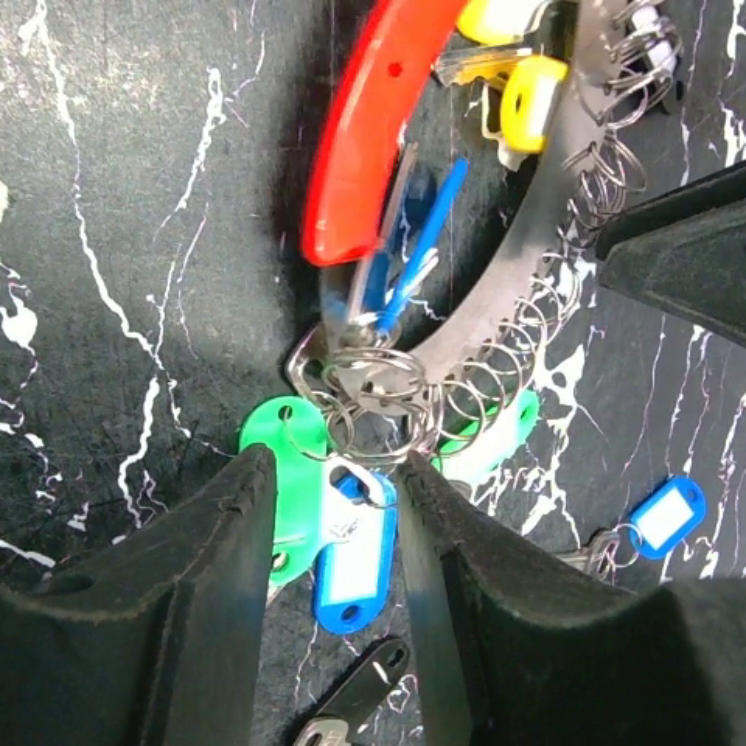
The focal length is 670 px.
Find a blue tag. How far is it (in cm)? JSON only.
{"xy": [669, 513], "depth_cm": 29.2}
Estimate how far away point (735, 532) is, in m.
0.376
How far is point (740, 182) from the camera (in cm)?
18.3
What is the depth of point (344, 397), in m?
0.158
